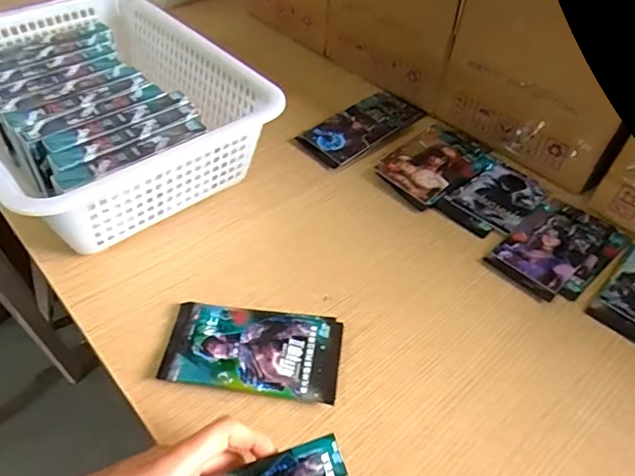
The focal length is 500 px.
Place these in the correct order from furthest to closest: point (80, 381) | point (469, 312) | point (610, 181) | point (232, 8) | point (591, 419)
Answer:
1. point (80, 381)
2. point (232, 8)
3. point (610, 181)
4. point (469, 312)
5. point (591, 419)

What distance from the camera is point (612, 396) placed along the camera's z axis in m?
0.408

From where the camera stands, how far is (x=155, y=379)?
397 millimetres

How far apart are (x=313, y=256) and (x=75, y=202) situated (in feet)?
0.702

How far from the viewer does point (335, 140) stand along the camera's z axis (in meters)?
0.606

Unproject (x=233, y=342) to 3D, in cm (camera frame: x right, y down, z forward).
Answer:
(-6.9, 8.5, 41.2)

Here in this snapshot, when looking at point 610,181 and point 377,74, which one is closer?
point 610,181

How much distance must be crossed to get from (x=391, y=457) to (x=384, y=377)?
2.52 inches

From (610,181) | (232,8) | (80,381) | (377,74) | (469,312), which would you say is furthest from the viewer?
(80,381)

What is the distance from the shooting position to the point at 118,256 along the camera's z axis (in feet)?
1.582

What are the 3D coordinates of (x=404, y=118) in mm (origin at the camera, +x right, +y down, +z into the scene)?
(111, -153, 645)

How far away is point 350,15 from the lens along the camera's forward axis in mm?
680

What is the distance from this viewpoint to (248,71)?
52.9cm

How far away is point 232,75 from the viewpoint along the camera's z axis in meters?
0.537

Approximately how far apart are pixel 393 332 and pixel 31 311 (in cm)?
91.8

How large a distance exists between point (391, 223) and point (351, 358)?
169 millimetres

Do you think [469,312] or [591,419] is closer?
[591,419]

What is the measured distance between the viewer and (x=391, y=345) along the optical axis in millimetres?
431

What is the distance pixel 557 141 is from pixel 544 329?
22.4cm

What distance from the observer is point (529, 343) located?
1.438ft

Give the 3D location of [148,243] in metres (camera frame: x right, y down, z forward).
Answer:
(-0.166, 0.006, 0.496)

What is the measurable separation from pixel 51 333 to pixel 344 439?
97.4cm

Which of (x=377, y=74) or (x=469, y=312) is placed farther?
(x=377, y=74)
